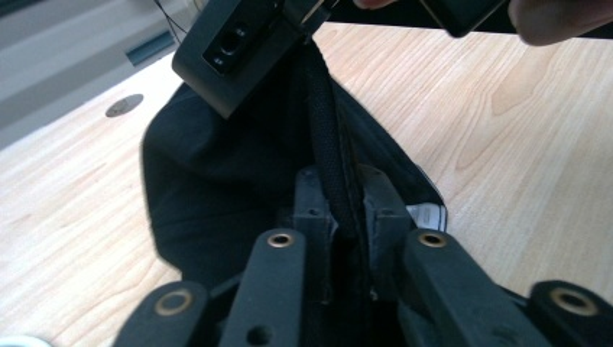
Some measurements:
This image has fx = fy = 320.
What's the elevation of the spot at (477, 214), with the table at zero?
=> 0.0 cm.
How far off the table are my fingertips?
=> 6.8 cm.
